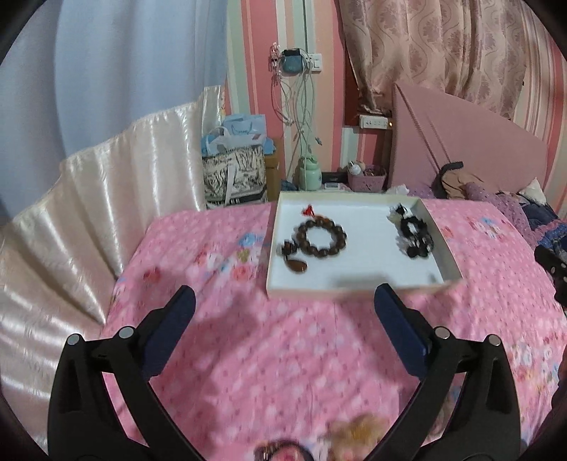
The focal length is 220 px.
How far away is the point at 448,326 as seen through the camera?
0.795 feet

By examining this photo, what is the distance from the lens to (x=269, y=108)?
3.021 ft

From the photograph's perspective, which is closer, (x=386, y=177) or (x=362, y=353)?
(x=362, y=353)

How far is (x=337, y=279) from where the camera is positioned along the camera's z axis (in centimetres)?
33.6

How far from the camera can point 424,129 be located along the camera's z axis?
0.83 metres

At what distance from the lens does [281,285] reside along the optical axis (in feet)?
1.09

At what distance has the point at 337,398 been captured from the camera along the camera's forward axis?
19.7cm

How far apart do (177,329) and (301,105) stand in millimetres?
1032

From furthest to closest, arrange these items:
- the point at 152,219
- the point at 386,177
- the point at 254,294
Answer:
the point at 386,177, the point at 152,219, the point at 254,294

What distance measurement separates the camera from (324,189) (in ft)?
3.54

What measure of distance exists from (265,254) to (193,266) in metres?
0.13

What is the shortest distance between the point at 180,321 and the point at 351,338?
249 millimetres

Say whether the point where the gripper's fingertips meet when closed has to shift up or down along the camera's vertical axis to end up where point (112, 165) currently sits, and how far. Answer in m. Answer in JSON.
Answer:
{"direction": "up", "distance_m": 0.141}

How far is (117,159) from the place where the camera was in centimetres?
29.3

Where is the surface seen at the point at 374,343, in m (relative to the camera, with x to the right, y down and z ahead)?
(0.123, 0.159, 0.250)

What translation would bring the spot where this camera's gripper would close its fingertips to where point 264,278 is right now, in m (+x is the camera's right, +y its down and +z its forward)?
(-0.030, 0.048, 0.210)

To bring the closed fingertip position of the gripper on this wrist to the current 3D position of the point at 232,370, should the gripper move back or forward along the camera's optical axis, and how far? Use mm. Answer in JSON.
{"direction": "forward", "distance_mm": 97}

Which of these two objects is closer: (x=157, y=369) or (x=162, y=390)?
(x=157, y=369)

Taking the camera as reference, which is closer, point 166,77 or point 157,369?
point 157,369

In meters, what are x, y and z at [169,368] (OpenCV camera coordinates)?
(-0.149, 0.186, 0.214)

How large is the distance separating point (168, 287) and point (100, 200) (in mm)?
203

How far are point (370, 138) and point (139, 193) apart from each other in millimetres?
1043

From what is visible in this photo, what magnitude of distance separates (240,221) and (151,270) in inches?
8.14

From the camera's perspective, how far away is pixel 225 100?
0.89 metres

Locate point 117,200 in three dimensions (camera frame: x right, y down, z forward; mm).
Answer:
(-319, -48, 332)

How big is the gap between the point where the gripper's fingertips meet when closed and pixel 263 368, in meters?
0.18

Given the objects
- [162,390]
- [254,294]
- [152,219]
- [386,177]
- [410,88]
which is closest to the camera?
[162,390]
